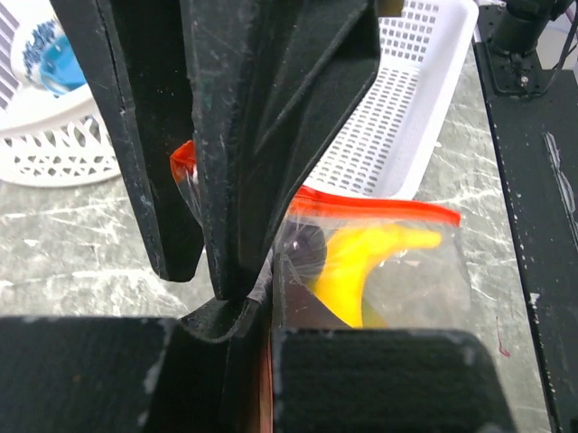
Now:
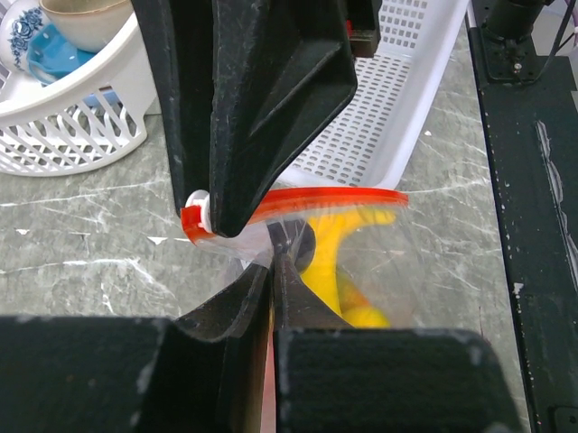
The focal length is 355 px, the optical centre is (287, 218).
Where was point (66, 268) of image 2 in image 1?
[75, 279]
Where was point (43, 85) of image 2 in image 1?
[56, 96]
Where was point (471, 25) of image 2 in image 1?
[477, 40]
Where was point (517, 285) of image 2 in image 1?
[533, 295]
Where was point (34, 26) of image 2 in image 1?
[47, 39]
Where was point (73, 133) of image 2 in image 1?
[83, 144]
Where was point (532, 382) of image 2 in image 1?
[553, 394]
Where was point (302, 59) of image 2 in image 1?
moved
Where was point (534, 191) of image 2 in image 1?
[545, 201]
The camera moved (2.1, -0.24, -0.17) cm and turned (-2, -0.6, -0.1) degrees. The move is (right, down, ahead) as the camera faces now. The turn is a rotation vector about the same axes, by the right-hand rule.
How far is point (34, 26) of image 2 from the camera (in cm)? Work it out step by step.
Match in image 1: (47, 39)
Lens distortion: small
Without the rotation = (47, 39) rotated by (2, 0.6, 0.1) degrees = (48, 24)
Shift in x = 48 − 34 = 14 px
Pixels from centre = 48 − 287 = -239 px
Depth = (focal length × move right − pixels from centre × move ahead) ÷ shift = (355 × 2.1 − (-239) × (-0.17)) ÷ 14 = (745.5 − 40.63) ÷ 14 = 704.87 ÷ 14 = 50.3 cm
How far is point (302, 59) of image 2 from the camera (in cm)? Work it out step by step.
Match in image 1: it moved, so can't triangulate
Depth ≈ 12.4 cm
